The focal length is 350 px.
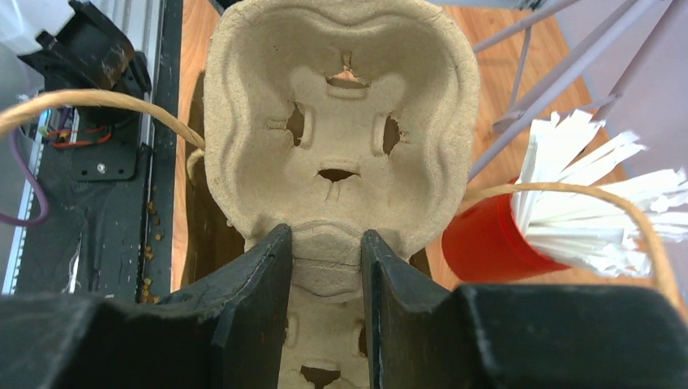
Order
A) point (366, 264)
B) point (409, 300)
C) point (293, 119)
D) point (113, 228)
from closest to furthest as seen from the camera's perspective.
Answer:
point (409, 300) < point (366, 264) < point (293, 119) < point (113, 228)

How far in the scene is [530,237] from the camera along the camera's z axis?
36.0cm

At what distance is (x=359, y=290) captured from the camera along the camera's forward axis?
0.147m

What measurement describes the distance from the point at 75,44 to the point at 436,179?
14.65 inches

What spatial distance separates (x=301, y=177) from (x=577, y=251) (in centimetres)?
25.4

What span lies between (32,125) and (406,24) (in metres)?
0.514

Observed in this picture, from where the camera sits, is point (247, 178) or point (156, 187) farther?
point (156, 187)

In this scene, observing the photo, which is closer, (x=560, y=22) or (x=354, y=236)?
(x=354, y=236)

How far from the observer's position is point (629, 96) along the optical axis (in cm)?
57.6

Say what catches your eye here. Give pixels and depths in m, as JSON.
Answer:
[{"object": "beige pulp cup tray", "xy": [337, 121], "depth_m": 0.171}]

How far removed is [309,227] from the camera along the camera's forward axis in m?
0.145

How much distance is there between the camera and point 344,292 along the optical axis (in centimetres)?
14.8

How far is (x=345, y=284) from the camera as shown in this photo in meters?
0.146

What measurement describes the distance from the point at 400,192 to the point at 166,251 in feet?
1.165

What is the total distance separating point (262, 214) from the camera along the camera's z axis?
148 mm

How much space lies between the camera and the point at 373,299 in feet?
0.324

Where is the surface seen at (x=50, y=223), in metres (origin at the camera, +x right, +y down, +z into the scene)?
(-0.331, 0.035, 0.393)

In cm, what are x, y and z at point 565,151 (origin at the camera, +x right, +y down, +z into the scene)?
(21.8, -4.0, 33.6)
